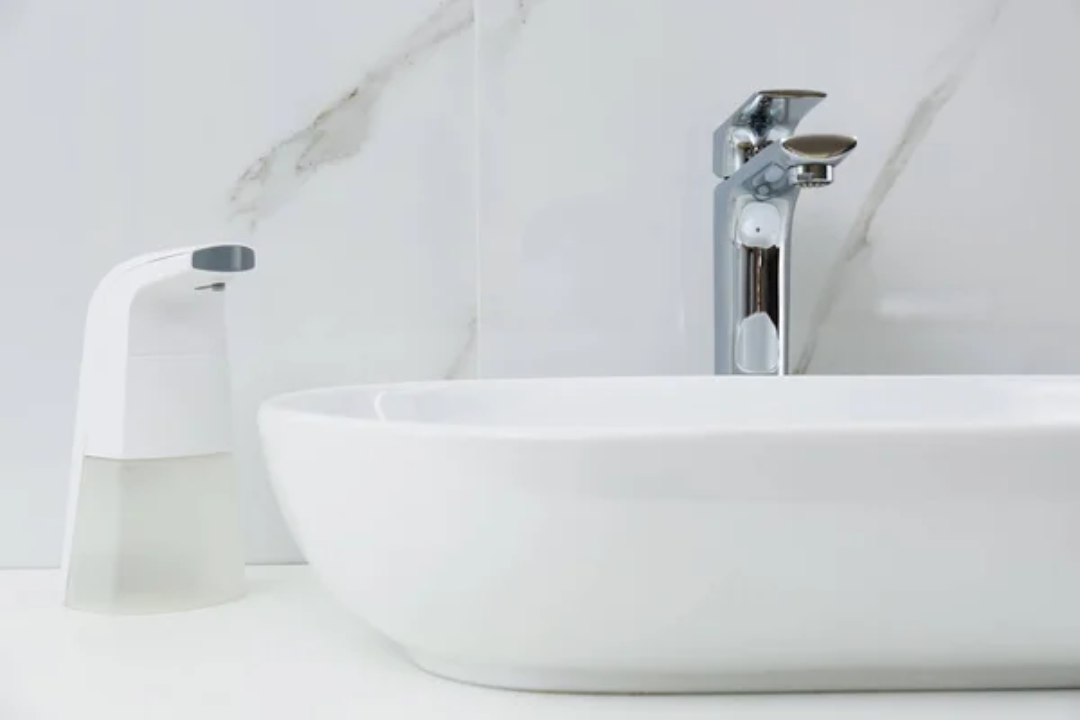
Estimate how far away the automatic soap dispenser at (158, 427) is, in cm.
60.3
